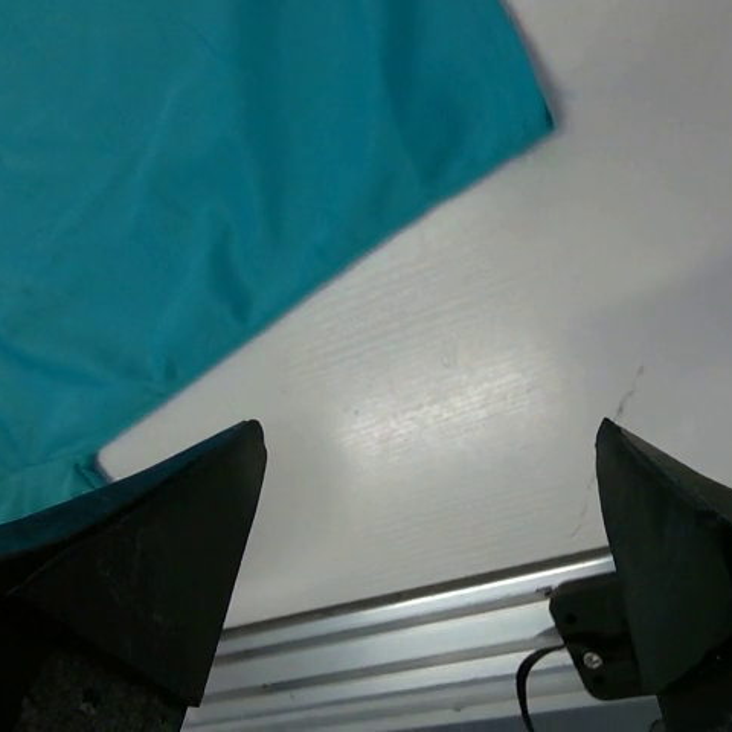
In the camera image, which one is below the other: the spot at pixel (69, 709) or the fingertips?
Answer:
In the camera image, the spot at pixel (69, 709) is below the fingertips.
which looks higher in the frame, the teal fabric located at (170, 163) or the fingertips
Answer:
The teal fabric located at (170, 163) is higher in the frame.
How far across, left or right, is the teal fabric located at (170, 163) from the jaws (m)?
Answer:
Around 0.144 m left.
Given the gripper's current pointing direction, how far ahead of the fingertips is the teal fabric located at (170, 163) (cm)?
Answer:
The teal fabric located at (170, 163): 19.9 cm.
